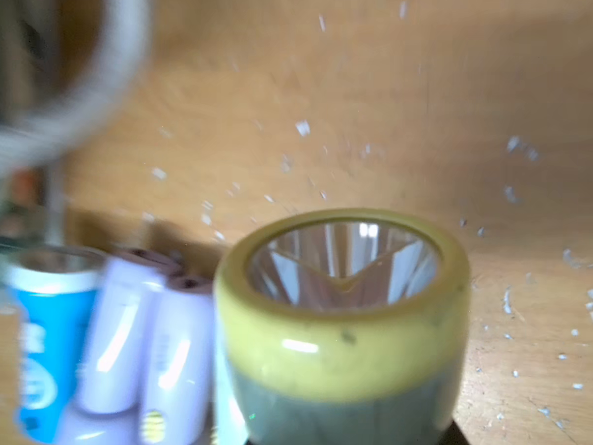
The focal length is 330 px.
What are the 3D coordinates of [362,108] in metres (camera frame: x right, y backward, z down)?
(0.039, -0.188, -0.061)

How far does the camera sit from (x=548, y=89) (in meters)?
0.155

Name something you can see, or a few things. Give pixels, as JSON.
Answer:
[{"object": "yellow-rimmed flashlight", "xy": [343, 339]}]

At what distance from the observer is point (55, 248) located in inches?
9.35

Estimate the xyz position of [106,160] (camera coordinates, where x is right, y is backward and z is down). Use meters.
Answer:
(-0.127, -0.247, -0.039)

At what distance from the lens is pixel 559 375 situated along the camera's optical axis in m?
0.157

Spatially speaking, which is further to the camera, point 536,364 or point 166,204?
point 166,204

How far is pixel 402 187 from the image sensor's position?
18.1 centimetres

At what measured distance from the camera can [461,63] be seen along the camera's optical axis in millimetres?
169

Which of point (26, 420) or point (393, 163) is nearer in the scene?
point (393, 163)

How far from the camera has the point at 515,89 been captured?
16.0 cm

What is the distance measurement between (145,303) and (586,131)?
252 mm

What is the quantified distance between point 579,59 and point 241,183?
0.196 m

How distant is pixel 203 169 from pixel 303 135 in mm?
70

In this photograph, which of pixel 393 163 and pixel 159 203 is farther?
pixel 159 203

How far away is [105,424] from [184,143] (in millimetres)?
162

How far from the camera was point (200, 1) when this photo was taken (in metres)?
0.218

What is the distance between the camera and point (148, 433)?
194 mm
